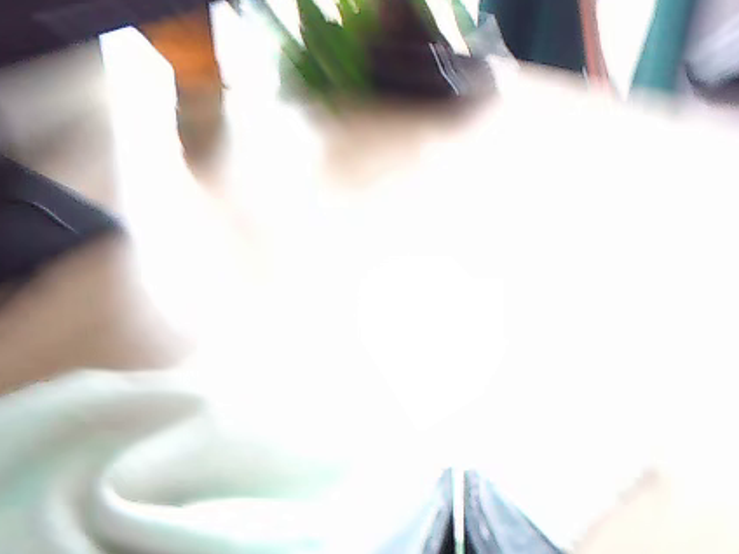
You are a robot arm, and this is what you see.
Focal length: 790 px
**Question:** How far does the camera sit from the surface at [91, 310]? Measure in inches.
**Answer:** 18.4

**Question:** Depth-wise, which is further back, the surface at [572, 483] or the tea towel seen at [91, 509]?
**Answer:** surface at [572, 483]

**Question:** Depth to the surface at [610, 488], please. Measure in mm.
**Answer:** 353

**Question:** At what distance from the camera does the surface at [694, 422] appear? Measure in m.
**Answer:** 0.393

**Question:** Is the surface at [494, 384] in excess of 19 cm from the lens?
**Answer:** Yes.

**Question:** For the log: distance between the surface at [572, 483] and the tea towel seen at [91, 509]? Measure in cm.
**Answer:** 20.6

